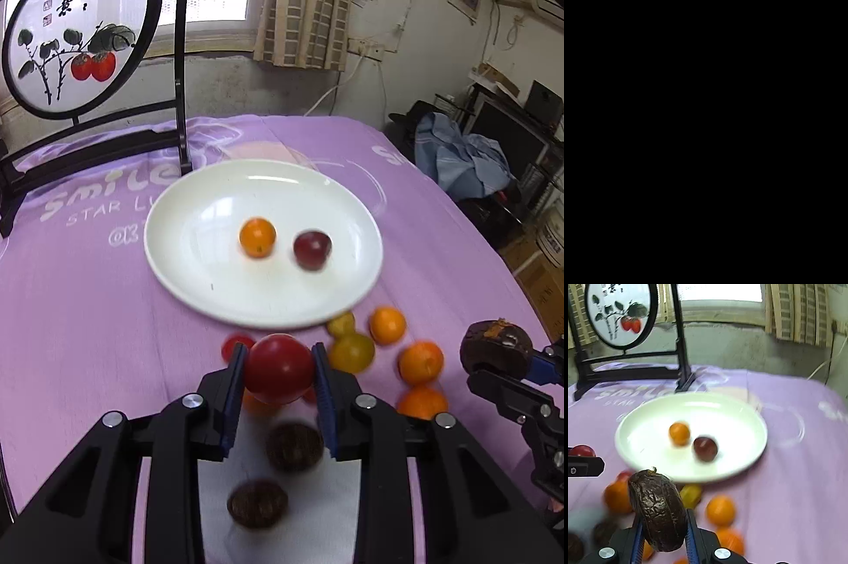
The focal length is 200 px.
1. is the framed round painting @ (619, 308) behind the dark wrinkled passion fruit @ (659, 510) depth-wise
yes
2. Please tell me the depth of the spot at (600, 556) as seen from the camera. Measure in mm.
57 mm
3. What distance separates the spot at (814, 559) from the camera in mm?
174 mm
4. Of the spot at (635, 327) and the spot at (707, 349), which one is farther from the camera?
the spot at (707, 349)
